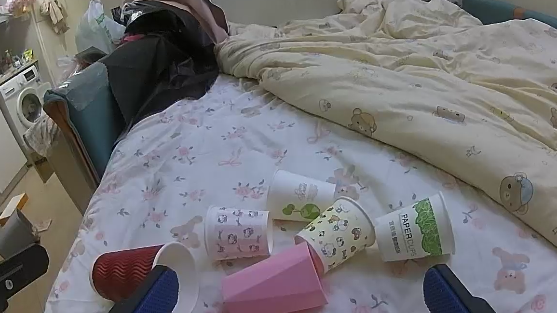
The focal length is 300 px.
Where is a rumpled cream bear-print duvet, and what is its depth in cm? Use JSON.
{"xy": [482, 93], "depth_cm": 49.0}
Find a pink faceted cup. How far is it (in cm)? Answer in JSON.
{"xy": [272, 290], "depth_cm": 26.7}
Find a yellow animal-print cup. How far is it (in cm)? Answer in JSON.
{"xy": [337, 231], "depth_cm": 30.8}
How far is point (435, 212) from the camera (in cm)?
28.3
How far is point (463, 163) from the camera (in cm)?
37.0
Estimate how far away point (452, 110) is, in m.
0.443
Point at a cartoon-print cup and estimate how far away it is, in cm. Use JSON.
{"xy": [238, 233], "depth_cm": 32.4}
